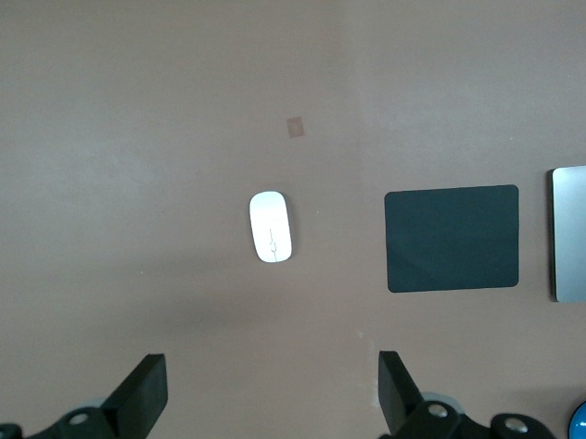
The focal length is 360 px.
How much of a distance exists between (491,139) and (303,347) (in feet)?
1.46

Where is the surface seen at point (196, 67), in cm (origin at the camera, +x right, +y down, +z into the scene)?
(-14.9, -23.5, 55.6)

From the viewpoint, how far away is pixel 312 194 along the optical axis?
0.57m

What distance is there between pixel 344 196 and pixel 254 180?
14.4 centimetres

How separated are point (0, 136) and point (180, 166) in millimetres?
300

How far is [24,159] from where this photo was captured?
58.7 cm

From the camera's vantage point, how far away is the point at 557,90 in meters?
0.53

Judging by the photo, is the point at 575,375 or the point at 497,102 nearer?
the point at 497,102

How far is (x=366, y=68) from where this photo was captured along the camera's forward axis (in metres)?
0.54

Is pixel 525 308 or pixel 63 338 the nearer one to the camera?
pixel 525 308

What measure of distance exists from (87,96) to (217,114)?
21.0 centimetres

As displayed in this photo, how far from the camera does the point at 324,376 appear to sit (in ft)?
1.96

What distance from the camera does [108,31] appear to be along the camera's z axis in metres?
0.56

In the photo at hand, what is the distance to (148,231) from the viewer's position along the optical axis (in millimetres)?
588

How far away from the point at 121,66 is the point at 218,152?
0.20 metres

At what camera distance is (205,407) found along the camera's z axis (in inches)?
24.18

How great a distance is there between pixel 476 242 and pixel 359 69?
0.32m

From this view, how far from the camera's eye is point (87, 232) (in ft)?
1.95

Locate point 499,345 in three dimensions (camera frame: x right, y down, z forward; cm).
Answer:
(33.6, 20.6, 57.5)

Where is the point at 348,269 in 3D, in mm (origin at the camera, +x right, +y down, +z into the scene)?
(89, 80, 576)
